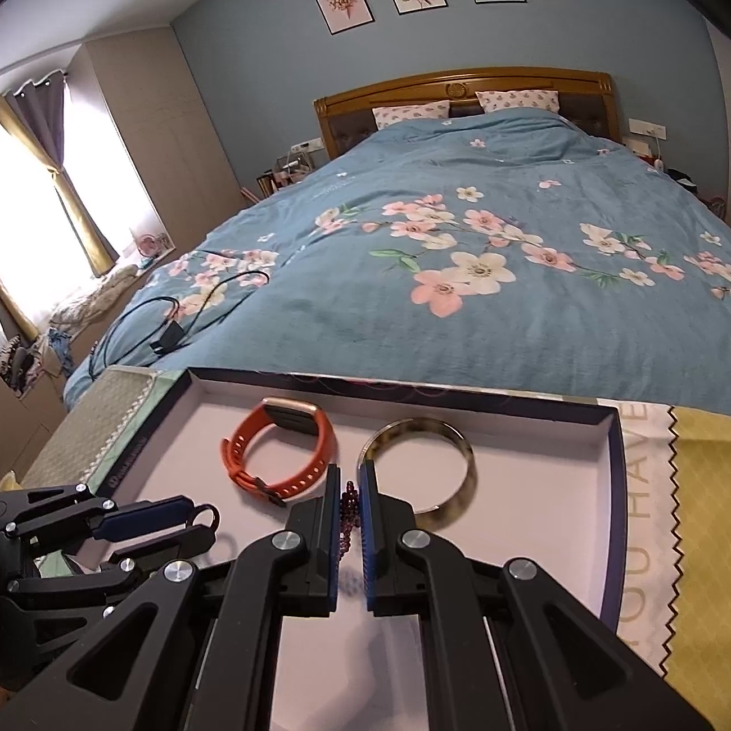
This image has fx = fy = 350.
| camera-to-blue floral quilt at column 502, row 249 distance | 437 mm |
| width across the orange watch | 63 mm |
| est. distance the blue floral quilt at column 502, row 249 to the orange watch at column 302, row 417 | 409 mm |
